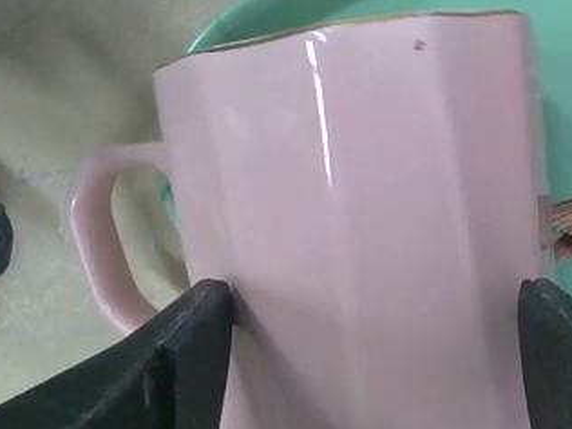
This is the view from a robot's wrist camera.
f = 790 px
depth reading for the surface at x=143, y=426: 0.095 m
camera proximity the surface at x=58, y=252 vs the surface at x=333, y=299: the surface at x=333, y=299
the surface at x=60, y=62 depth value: 0.233 m
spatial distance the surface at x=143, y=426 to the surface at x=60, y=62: 0.160 m
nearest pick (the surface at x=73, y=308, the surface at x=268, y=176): the surface at x=268, y=176
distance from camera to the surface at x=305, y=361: 0.143 m
